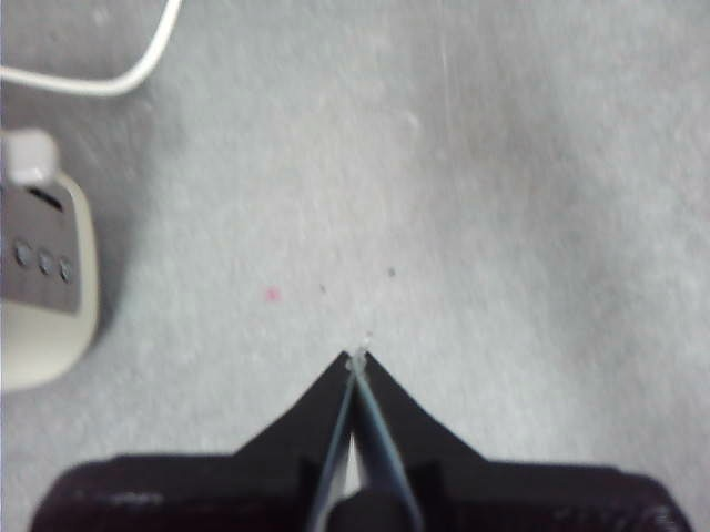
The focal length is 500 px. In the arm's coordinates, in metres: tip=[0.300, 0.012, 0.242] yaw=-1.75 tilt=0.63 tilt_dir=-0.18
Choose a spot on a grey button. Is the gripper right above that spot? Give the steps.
Grey button: at (64, 266)
Where the gripper would land: (360, 384)
Error right in the image ≈ -0.175 m
Error up in the image ≈ 0.065 m
Image right, in the arm's axes = (cos(yaw), sin(yaw)) = (cos(-1.75), sin(-1.75)) = (-0.178, -0.984)
Image up, in the arm's axes = (-sin(yaw), cos(yaw)) = (0.984, -0.178)
Move = error right · image right + error up · image up = -0.175 · (-0.178, -0.984) + 0.065 · (0.984, -0.178) = (0.095, 0.161) m
New position = tip + move = (0.300, 0.012) + (0.095, 0.161) = (0.395, 0.173) m
Distance to move = √(0.095² + 0.161²) = 0.187 m
Lined up (within 0.02 m)? 0.187 ≥ 0.02, so no
